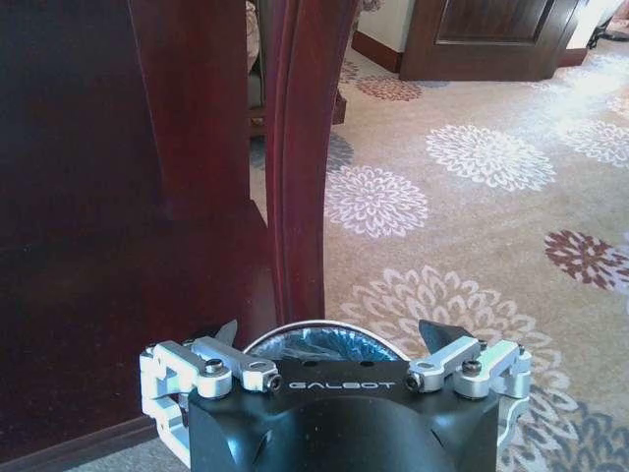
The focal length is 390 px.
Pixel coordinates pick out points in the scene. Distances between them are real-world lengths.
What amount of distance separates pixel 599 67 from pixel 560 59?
279 millimetres

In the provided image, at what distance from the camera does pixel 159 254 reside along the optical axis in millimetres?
746

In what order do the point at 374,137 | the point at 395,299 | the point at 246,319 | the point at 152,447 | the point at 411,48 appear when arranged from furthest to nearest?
the point at 411,48 > the point at 374,137 > the point at 395,299 > the point at 246,319 > the point at 152,447

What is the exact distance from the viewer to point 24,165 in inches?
25.34

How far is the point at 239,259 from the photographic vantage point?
760 millimetres

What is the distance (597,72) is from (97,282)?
2.661m

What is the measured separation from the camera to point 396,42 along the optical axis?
1.770 meters

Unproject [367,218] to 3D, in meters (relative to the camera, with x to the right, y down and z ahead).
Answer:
(0.146, -0.050, 0.992)

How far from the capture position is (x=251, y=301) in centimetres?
69.1

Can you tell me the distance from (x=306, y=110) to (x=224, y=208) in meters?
0.504

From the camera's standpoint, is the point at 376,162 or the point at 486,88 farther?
the point at 486,88

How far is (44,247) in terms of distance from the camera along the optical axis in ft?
2.367

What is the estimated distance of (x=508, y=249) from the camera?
3.101 feet

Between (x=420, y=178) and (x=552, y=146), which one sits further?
(x=552, y=146)

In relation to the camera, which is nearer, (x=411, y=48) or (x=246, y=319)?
(x=246, y=319)

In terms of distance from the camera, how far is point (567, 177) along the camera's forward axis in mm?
1234

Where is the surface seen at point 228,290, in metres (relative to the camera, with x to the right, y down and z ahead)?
(-0.149, 0.095, 0.702)

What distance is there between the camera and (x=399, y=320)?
0.761 metres

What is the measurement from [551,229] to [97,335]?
107.9cm

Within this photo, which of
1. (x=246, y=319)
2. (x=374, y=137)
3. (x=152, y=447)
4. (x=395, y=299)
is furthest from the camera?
(x=374, y=137)

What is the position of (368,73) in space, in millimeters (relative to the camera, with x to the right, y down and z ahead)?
(272, -780, 1813)

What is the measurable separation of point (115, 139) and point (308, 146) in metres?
0.439

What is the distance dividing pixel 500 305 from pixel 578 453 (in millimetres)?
290
